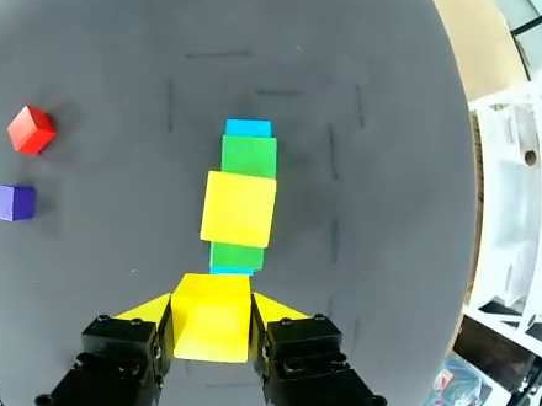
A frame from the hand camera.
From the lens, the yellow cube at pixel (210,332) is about 8.9 centimeters away.
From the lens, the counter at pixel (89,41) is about 16.5 centimeters away.
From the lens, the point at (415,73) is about 22.5 centimeters away.
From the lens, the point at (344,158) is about 21.1 centimeters away.
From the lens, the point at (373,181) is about 21.8 centimeters away.
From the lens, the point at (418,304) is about 23.7 centimeters away.
